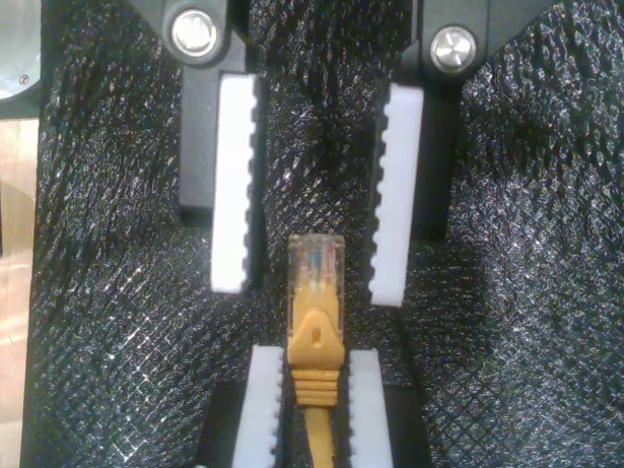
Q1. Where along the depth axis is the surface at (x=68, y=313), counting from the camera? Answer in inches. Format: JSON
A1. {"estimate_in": 16.2}

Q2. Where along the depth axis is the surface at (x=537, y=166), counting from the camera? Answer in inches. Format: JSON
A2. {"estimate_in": 14.2}

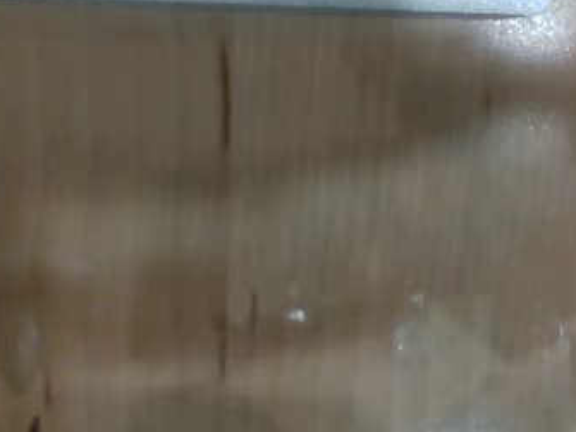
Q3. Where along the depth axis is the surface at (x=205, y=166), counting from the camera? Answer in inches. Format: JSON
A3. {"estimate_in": 6.2}

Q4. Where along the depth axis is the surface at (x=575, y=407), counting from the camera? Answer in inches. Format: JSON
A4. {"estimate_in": 6.7}

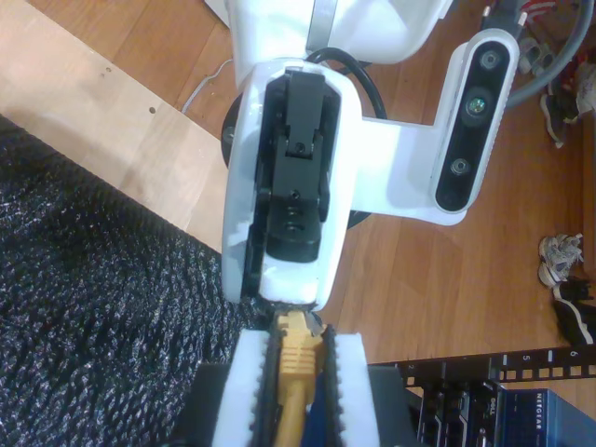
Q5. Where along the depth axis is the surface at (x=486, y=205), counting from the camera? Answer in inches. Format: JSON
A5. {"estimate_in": 101.8}

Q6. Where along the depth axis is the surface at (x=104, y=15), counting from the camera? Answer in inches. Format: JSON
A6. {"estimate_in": 59.9}

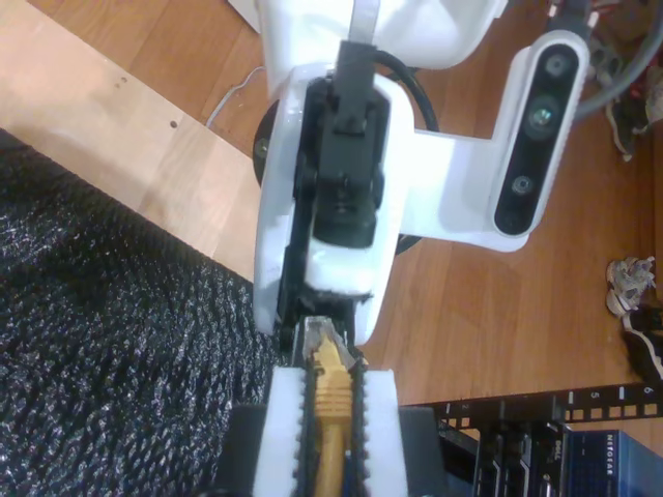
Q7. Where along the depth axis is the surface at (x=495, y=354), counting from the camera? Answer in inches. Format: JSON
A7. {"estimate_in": 84.8}

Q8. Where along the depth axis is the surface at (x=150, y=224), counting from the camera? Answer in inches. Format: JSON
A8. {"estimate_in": 19.9}

